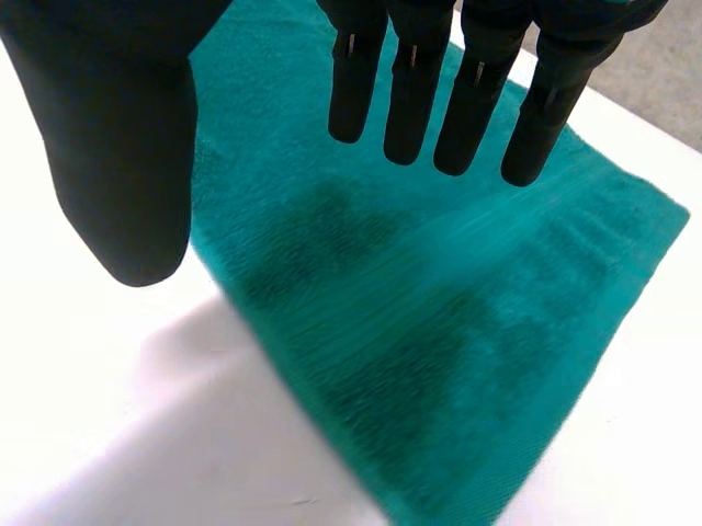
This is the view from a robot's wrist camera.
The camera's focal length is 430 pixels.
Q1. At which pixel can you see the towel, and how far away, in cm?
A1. x=439, y=330, 18.7 cm

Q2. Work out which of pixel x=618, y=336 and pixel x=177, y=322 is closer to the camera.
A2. pixel x=177, y=322

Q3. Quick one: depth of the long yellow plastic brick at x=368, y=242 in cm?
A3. Not in the image

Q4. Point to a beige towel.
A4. Can't see any beige towel

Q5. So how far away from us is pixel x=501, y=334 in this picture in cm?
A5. 19.7

